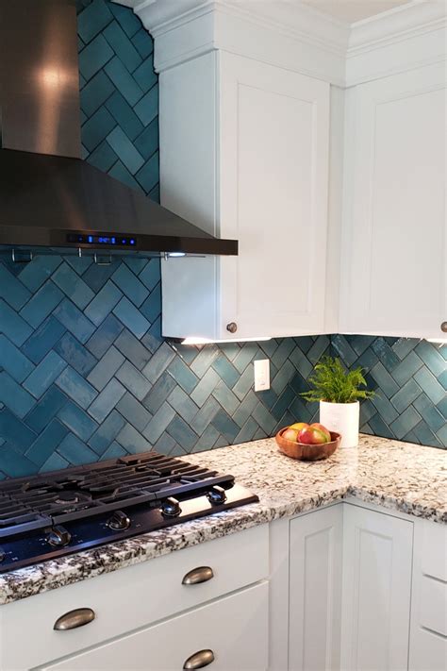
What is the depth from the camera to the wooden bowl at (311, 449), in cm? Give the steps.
Edge pixels: (275, 438), (339, 444)
Actual span across the line of sight ≈ 22.0 cm
Apparent span = √((339 − 275)² + (444 − 438)²) = 64 px
Focal length ≈ 650 px
Depth = focal length × actual span / apparent span = 650 × 22.0 / 64 = 223.4 cm
